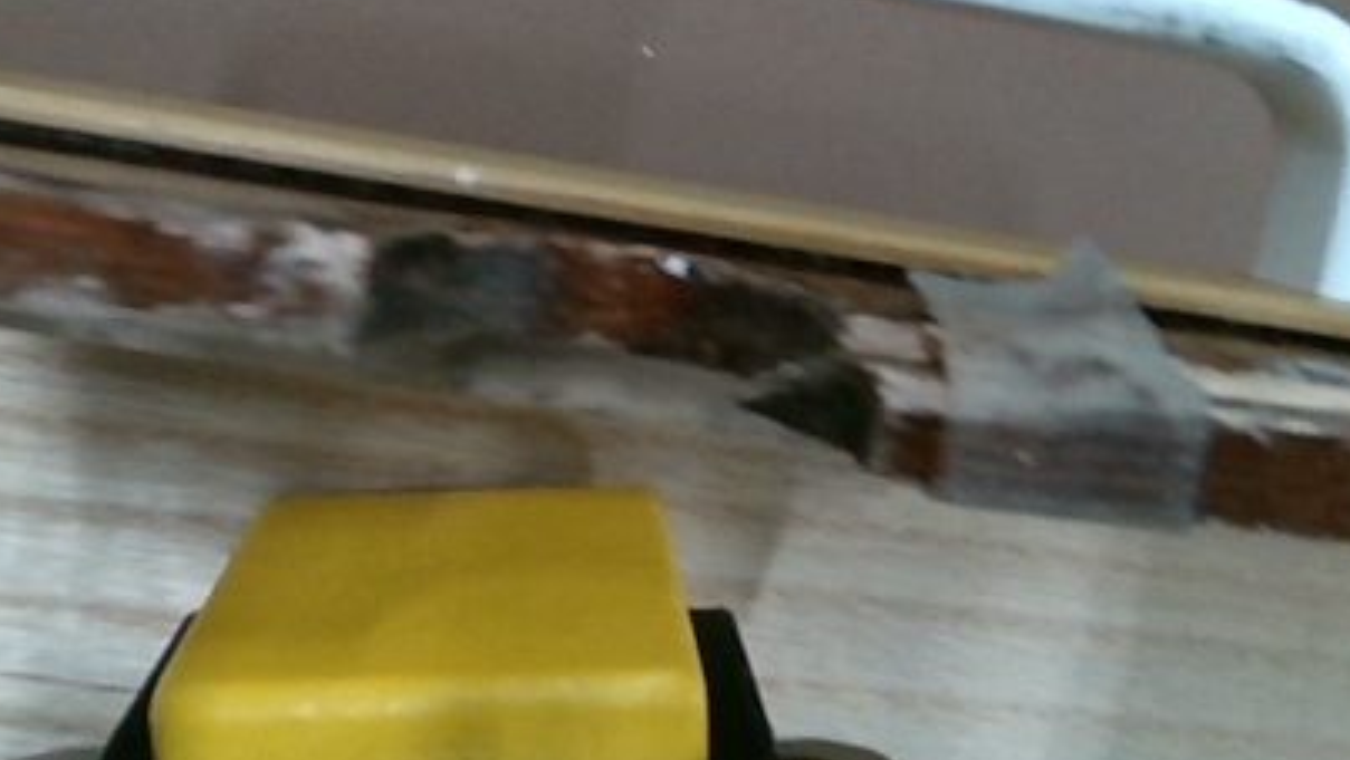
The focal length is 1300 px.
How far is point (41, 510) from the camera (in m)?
0.16
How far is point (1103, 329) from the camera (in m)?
0.10
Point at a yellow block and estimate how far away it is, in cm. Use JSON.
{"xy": [427, 714], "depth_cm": 10.9}
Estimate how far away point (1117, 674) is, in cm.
17.0
